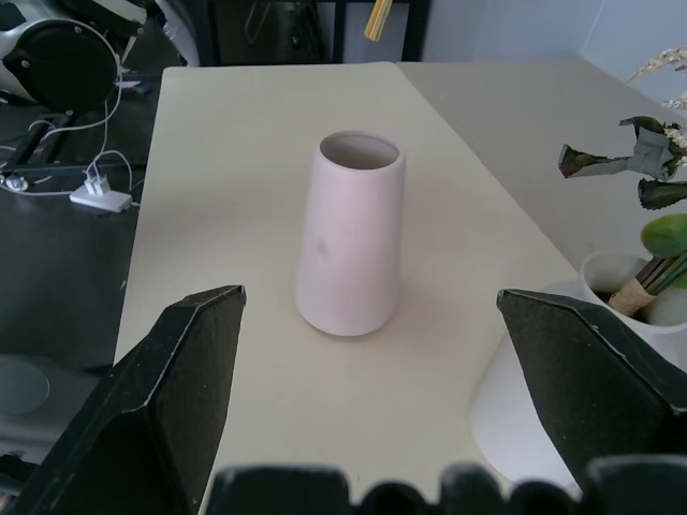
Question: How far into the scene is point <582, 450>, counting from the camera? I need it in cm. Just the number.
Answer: 7.4

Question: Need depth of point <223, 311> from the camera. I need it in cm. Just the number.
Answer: 8.6

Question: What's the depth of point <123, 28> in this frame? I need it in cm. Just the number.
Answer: 28.1

